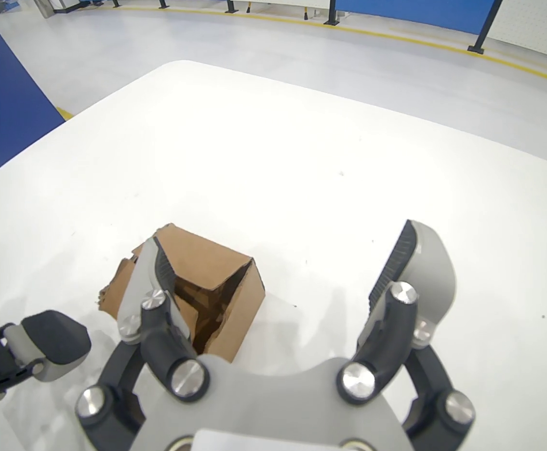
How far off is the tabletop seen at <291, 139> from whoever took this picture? 362 mm
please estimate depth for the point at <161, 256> 103 mm
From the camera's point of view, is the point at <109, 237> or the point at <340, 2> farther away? the point at <340, 2>
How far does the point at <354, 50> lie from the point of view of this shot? 2188 mm
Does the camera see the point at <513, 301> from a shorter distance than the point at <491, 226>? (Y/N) Y
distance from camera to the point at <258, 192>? 303 mm
